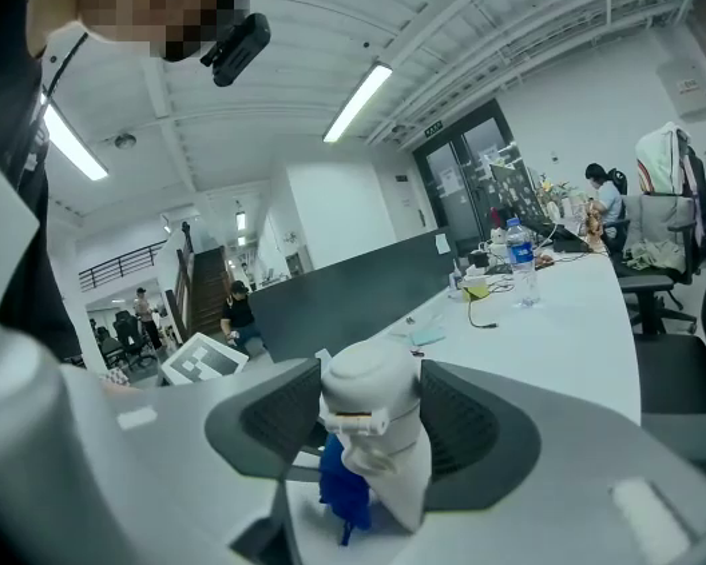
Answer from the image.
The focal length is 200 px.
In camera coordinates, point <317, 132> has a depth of 248 cm.
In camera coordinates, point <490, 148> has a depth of 232 cm.
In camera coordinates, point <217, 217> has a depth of 378 cm.
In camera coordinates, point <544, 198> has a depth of 113 cm.
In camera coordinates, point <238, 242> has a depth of 487 cm.
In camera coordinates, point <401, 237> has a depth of 320 cm.
